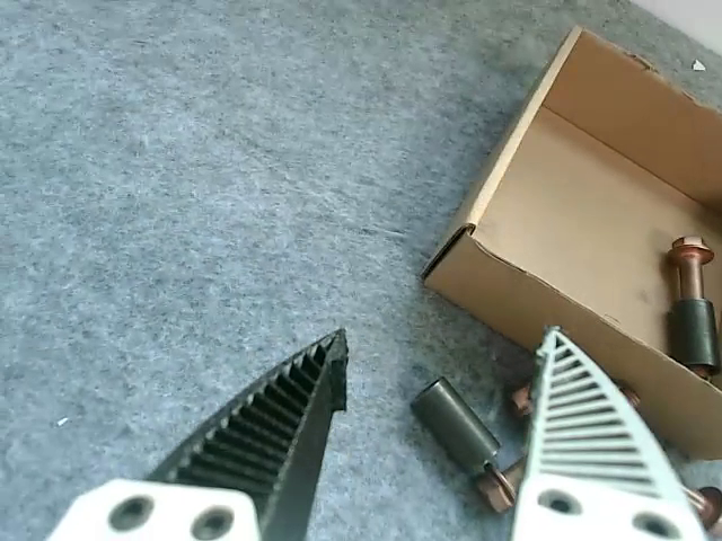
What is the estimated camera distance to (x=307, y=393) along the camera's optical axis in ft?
0.365

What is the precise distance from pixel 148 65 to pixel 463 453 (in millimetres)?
225

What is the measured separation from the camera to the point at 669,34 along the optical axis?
37.4 cm

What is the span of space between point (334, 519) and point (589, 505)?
0.419 feet

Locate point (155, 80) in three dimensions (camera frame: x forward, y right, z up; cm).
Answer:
(24.3, -9.9, 9.0)

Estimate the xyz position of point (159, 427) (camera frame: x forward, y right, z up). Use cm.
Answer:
(17.9, -7.1, -5.6)

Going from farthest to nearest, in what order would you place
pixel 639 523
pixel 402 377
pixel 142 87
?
pixel 142 87 → pixel 402 377 → pixel 639 523

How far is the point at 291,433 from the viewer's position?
0.099m

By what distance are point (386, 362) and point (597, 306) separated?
112 mm

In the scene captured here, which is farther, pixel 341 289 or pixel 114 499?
pixel 341 289

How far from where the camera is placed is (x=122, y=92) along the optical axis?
0.774ft

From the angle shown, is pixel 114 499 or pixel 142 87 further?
pixel 142 87

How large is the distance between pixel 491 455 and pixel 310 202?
131 mm

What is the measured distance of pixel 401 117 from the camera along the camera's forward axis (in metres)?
0.272

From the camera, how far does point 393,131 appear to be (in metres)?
0.267

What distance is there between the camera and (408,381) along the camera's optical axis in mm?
209

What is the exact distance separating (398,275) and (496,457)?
85 mm

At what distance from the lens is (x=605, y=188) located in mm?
283

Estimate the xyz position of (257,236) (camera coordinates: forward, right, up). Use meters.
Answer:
(0.221, -0.045, 0.014)

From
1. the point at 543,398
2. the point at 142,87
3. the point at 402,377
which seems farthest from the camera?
the point at 142,87

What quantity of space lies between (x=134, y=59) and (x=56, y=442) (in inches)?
6.93

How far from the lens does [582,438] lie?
3.55 inches

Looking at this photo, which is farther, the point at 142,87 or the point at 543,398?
the point at 142,87
